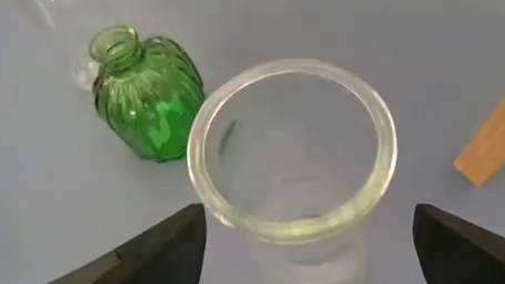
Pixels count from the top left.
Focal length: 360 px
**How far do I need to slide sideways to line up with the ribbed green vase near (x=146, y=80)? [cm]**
8.8 cm left

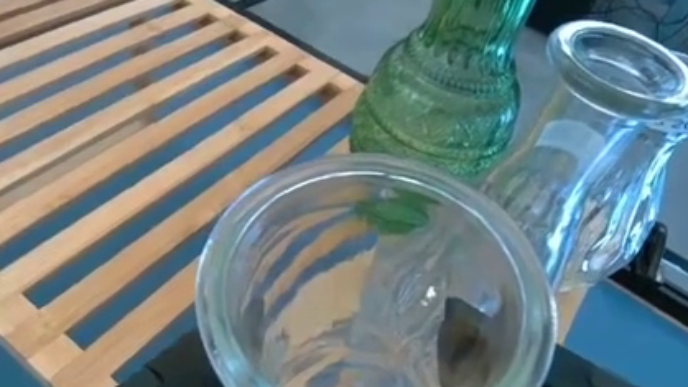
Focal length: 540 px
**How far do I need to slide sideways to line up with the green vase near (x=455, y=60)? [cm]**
4.7 cm right

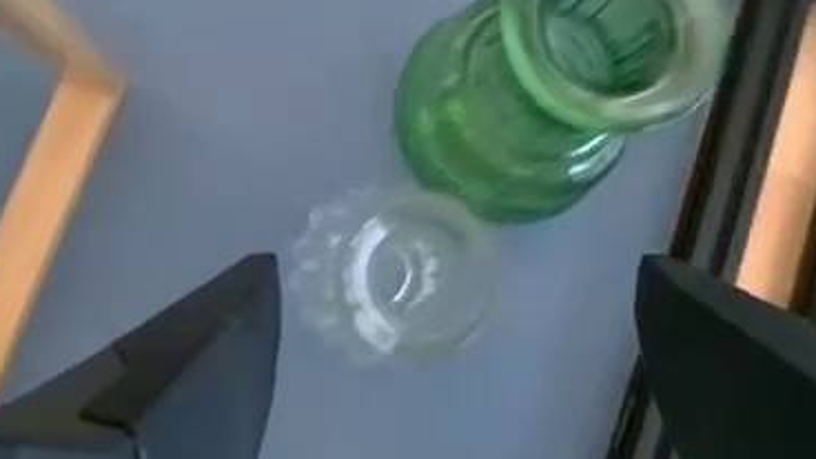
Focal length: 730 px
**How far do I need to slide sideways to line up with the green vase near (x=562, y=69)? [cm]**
2.6 cm right

